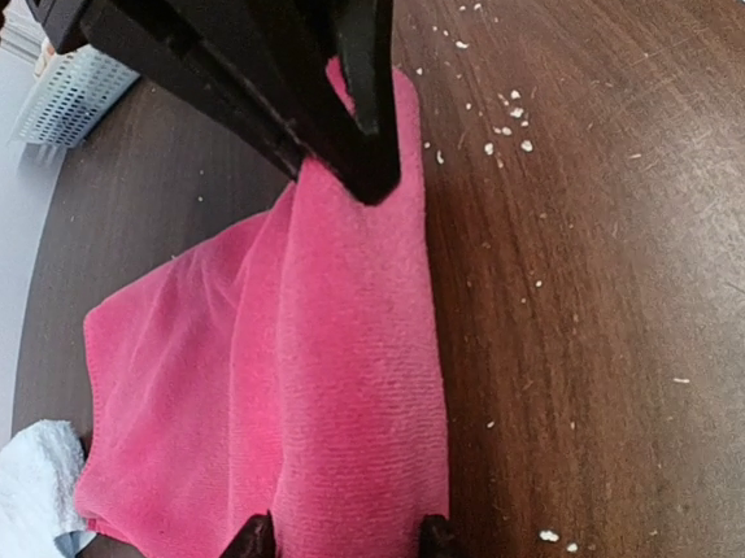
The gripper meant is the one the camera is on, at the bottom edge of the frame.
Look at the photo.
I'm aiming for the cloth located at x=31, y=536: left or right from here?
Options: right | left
left
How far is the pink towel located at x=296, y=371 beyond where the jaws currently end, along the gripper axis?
0.9 cm
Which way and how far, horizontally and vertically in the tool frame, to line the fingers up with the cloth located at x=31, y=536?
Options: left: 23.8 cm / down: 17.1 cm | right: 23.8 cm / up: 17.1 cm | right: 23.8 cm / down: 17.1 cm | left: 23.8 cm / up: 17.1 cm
left: 23.8 cm / down: 17.1 cm
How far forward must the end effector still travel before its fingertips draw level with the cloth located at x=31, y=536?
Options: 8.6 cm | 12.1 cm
8.6 cm
